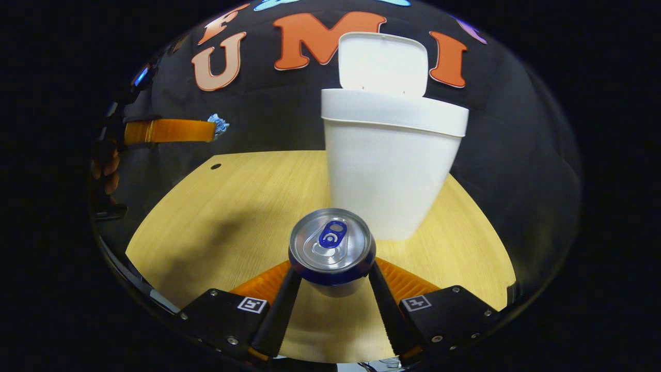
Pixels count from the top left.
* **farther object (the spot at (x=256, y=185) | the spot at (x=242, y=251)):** spot at (x=256, y=185)
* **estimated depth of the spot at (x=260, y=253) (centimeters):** 25
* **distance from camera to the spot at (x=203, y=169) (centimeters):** 51
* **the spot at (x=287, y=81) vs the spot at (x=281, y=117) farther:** spot at (x=281, y=117)
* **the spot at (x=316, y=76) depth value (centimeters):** 41
